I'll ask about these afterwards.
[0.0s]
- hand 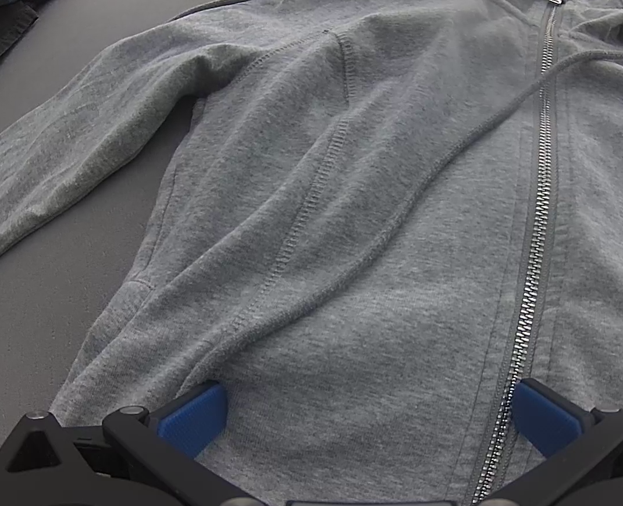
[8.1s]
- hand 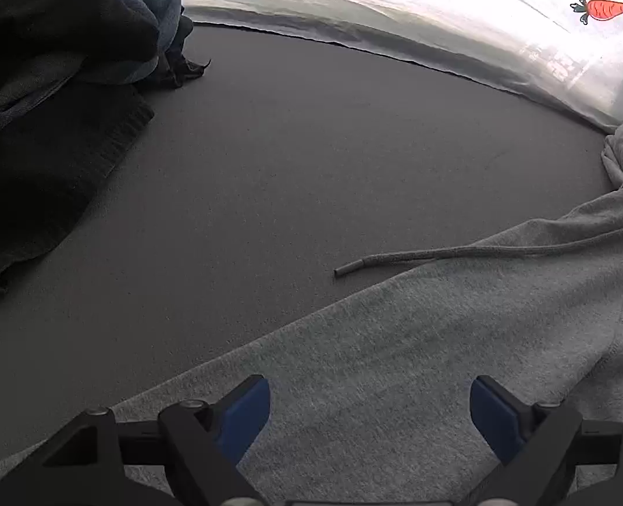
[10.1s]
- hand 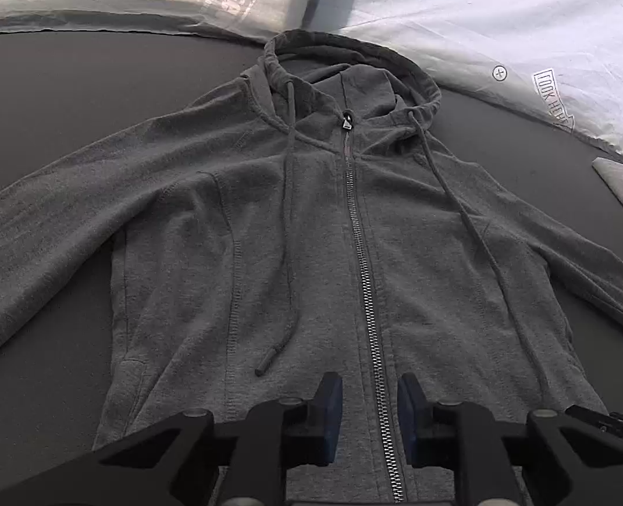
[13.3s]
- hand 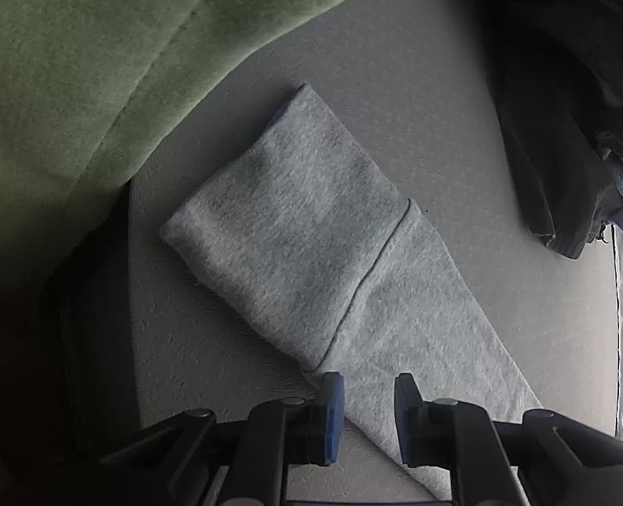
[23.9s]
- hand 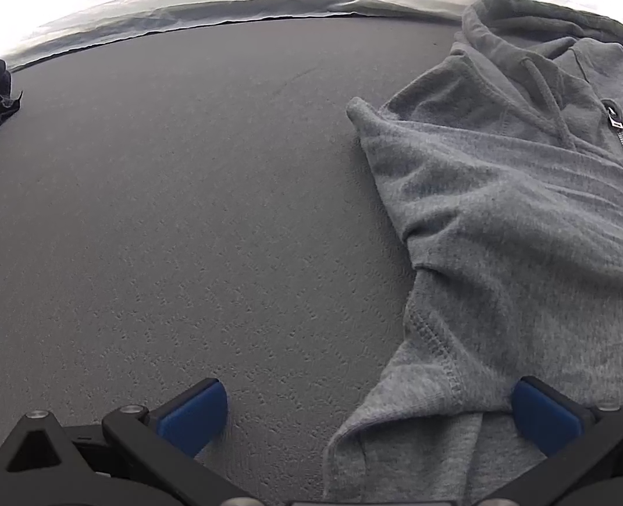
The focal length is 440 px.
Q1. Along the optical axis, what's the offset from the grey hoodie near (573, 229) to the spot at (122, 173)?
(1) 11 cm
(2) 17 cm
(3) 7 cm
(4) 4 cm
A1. 1

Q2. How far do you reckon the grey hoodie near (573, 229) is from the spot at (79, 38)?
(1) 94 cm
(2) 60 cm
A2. 2

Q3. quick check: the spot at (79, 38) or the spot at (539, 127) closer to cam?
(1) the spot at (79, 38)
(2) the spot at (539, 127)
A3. 2

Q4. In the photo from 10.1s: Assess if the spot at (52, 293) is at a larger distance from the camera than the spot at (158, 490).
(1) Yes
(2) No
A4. 1

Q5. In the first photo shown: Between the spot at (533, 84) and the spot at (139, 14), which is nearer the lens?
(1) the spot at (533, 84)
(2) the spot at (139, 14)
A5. 1

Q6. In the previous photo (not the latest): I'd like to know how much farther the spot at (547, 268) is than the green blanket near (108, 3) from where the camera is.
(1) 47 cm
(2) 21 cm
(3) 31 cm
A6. 3

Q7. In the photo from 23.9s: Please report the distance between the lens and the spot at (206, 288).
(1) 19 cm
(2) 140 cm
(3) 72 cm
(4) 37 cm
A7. 1

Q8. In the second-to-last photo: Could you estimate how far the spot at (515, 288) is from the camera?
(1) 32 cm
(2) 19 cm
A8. 1

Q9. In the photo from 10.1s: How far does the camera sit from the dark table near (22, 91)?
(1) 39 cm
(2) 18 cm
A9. 1

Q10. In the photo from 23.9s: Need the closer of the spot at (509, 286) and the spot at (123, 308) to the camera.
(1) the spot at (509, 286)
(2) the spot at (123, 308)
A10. 1

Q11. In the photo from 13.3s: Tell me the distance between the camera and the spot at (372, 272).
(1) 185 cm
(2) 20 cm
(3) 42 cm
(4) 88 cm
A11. 2

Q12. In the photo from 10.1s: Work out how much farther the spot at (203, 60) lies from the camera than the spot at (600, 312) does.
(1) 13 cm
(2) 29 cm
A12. 1

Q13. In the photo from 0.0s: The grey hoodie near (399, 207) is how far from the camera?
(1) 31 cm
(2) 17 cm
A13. 2

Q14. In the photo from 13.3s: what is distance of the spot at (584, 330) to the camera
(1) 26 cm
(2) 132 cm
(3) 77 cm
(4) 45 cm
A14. 4

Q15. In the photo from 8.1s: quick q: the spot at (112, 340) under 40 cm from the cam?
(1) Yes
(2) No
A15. 1

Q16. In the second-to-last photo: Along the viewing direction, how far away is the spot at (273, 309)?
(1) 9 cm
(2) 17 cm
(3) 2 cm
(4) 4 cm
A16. 2

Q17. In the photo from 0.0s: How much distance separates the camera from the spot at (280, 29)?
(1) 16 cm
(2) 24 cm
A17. 2

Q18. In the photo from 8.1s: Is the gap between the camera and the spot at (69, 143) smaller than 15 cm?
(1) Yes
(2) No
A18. 2

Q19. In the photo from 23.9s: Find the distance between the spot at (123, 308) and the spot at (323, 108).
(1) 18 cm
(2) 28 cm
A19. 1

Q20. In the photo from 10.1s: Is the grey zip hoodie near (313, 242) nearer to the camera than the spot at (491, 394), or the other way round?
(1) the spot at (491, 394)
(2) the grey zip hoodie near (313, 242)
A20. 1

